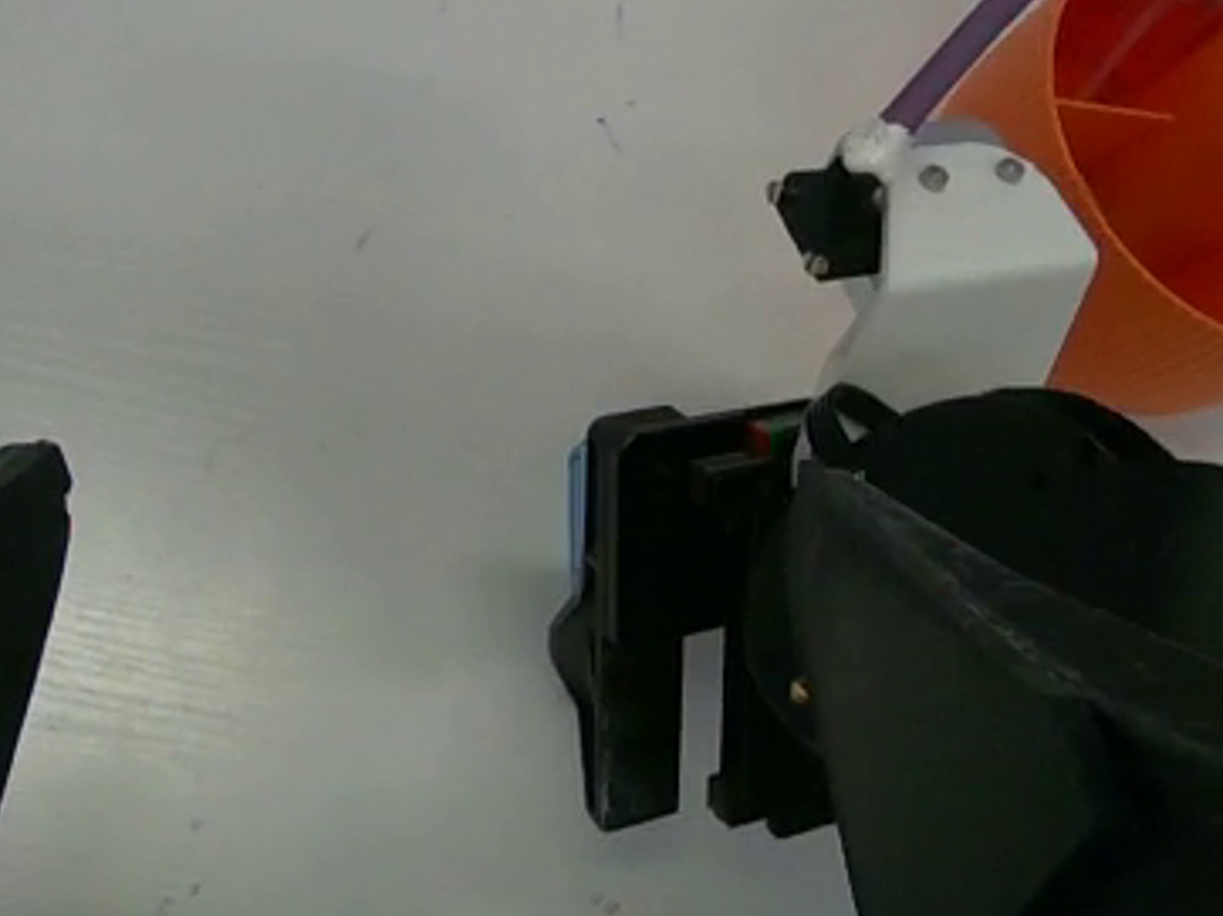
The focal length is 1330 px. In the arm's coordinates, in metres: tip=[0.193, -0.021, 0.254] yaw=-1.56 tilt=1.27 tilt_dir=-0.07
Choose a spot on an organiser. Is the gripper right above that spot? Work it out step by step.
Organiser: at (1217, 190)
Going straight down, the gripper lands at: (235, 706)
Offset right in the image ≈ 0.274 m
Offset up in the image ≈ 0.149 m
Image right, in the arm's axes = (cos(yaw), sin(yaw)) = (cos(-1.56), sin(-1.56)) = (0.011, -1.000)
Image up, in the arm's axes = (-sin(yaw), cos(yaw)) = (1.000, 0.011)
Move = offset right × image right + offset up × image up = 0.274 × (0.011, -1.000) + 0.149 × (1.000, 0.011) = (0.152, -0.272) m
Target = tip + move = (0.193, -0.021) + (0.152, -0.272) = (0.345, -0.293) m
Length of the move = √(0.152² + (-0.272)²) = 0.312 m
Lined up (within 0.02 m)? 0.312 ≥ 0.02, so no
